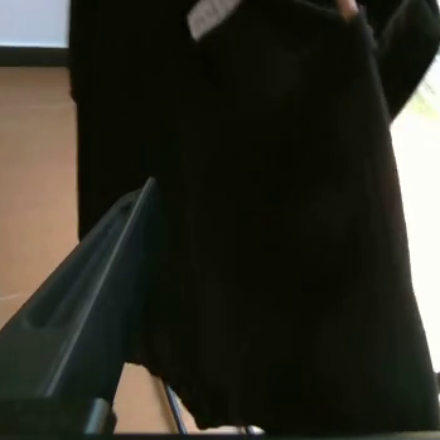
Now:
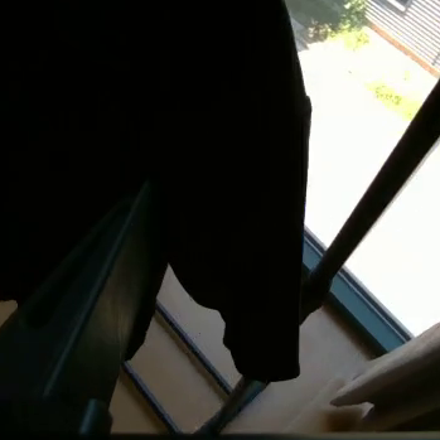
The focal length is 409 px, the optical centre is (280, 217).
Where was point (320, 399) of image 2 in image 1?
out of view
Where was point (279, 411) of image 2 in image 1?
out of view
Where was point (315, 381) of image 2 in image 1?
out of view
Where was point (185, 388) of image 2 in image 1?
out of view
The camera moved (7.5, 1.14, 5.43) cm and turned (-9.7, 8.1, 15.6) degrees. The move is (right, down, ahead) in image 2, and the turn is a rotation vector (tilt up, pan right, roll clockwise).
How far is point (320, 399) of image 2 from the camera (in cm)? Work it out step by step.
Match in image 1: out of view, so can't triangulate
Depth ~ 112.1 cm
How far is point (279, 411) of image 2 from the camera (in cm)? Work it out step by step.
Match in image 1: out of view, so can't triangulate
Depth ~ 107.9 cm
